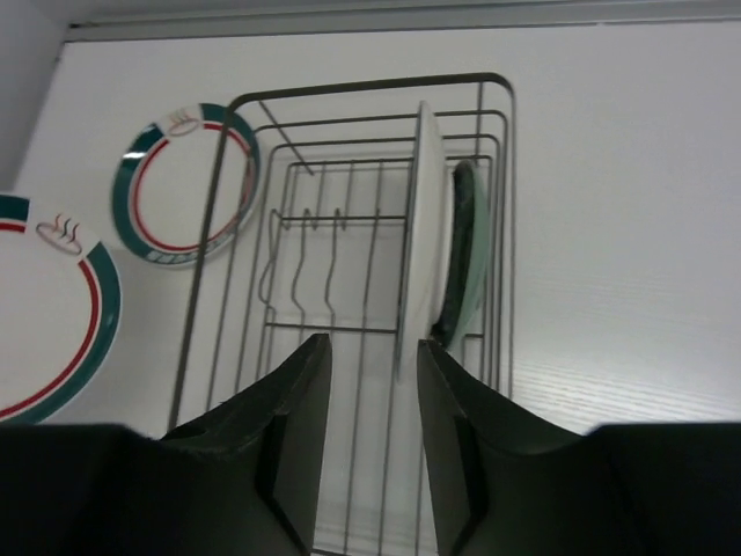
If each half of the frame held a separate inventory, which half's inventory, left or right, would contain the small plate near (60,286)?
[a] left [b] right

[a] left

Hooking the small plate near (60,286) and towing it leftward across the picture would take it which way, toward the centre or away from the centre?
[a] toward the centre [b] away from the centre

[b] away from the centre

